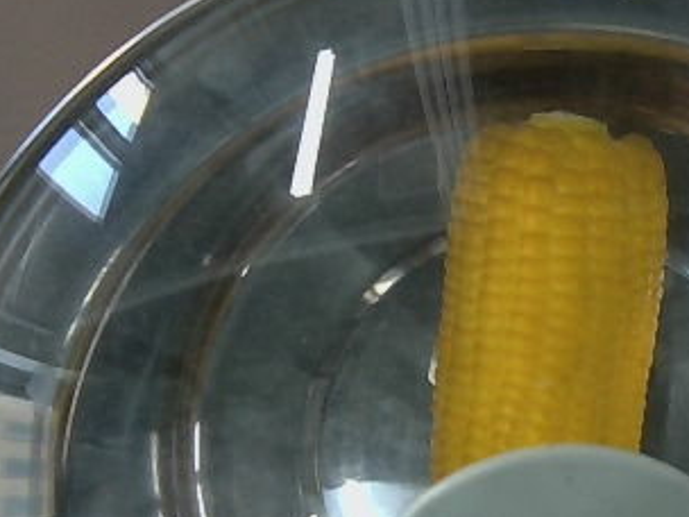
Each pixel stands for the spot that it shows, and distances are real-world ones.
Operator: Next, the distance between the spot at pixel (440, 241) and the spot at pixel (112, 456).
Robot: 9.4 centimeters
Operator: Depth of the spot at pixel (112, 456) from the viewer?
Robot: 23.8 centimeters
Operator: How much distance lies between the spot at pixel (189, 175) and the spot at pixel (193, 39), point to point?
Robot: 2.9 centimeters
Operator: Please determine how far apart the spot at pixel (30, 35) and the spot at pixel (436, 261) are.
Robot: 15.0 centimeters
